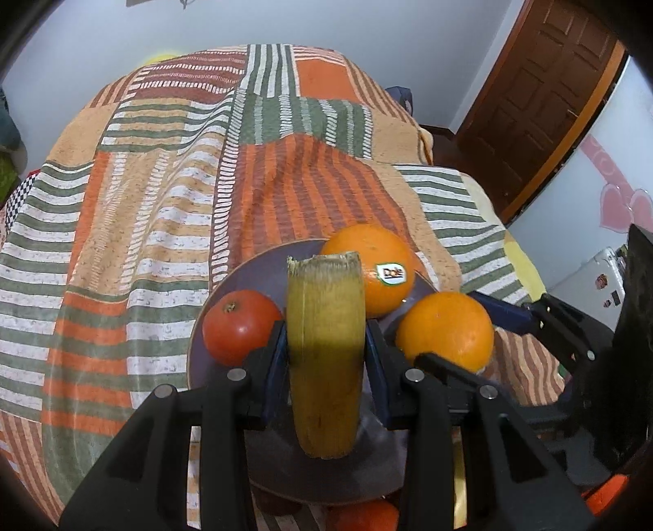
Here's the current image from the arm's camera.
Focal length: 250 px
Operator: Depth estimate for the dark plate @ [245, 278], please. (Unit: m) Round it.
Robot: 0.18 meters
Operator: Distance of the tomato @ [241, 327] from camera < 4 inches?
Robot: no
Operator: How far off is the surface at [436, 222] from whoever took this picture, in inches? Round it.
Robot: 10 inches
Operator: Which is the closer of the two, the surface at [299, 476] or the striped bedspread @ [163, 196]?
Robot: the surface at [299, 476]
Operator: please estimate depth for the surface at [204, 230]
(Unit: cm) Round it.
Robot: 20 centimeters
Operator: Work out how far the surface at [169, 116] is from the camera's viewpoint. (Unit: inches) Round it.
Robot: 10 inches
